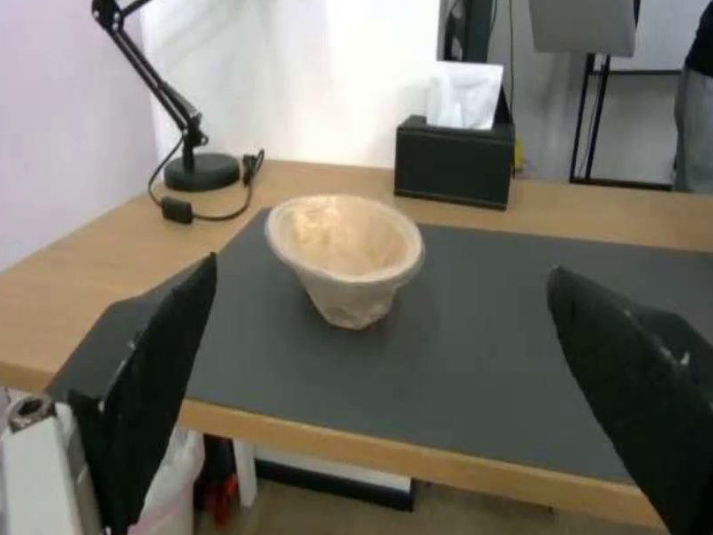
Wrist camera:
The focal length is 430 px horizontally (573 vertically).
Which is at less depth: the tan bowl @ (345,257) or the surface at (533,487)?
Answer: the surface at (533,487)
Which is at less depth: the surface at (240,496) or the surface at (524,311)?
Answer: the surface at (524,311)
Which is at less depth: the surface at (564,110) or the surface at (257,477)?
Answer: the surface at (257,477)
How far off is the surface at (247,481) from whoever took this picture?
Answer: roughly 1.25 m
Tell me the distance between the camera and the surface at (404,512).
Answer: roughly 1.25 m
Could you work out the distance between the surface at (524,311) and the tan bowl @ (345,257)?
Answer: roughly 0.21 m
What distance is there between the surface at (564,110) and the surface at (533,487)?
Answer: roughly 2.96 m
